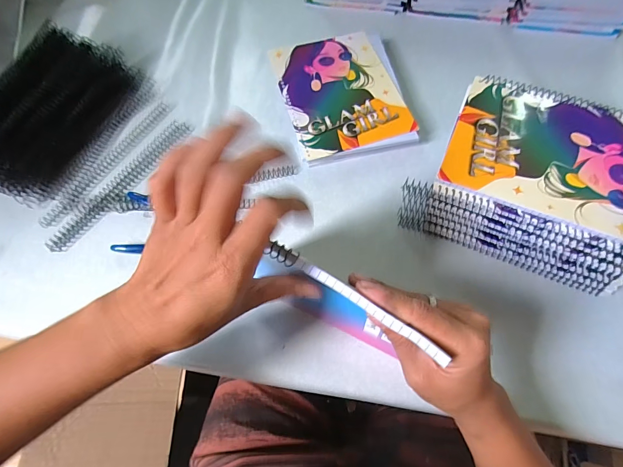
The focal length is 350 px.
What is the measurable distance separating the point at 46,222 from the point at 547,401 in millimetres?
563

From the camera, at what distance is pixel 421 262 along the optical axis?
1.253 feet

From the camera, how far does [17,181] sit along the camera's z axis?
436 millimetres

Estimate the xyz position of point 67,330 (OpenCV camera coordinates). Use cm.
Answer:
(-13.9, 5.5, 21.2)

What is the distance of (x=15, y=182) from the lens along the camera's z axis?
0.435 meters

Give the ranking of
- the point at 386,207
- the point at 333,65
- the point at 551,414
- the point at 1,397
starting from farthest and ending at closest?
the point at 333,65 → the point at 386,207 → the point at 551,414 → the point at 1,397

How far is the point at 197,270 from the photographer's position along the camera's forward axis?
0.648 feet

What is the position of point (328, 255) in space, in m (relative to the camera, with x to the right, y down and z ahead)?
(0.020, 0.024, 0.390)

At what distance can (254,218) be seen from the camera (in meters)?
0.195

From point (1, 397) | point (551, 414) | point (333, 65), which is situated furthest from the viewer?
point (333, 65)

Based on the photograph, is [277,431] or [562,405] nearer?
[562,405]

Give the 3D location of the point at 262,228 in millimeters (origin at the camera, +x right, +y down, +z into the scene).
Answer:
(-26, -3, 196)

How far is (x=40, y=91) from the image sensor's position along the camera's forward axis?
0.453m

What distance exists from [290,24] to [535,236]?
475 millimetres

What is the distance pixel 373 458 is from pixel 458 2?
25.65 inches

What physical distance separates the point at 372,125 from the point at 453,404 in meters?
0.324

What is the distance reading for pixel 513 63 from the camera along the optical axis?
0.492 metres

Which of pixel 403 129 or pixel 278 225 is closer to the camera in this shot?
pixel 278 225

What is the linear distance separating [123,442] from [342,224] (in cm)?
41.4

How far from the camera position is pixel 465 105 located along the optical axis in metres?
0.360

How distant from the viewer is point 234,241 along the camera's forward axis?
0.641 ft

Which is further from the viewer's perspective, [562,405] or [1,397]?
[562,405]

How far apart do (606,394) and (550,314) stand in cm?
8.2
